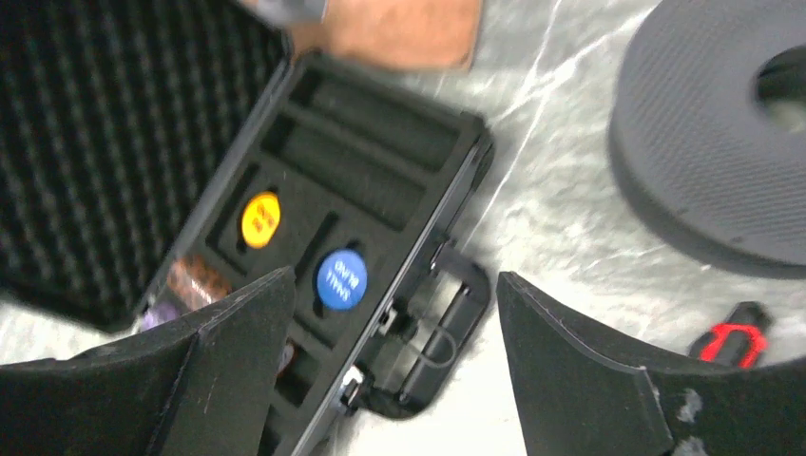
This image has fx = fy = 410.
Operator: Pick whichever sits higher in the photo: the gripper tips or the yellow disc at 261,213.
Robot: The yellow disc at 261,213
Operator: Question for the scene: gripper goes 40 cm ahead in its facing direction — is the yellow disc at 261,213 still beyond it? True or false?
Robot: False
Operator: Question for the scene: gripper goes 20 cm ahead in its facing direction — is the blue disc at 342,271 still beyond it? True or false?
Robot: False
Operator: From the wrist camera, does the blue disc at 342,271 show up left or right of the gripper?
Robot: Left
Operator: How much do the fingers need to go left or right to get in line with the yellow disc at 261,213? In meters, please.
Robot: 0.134 m to the left
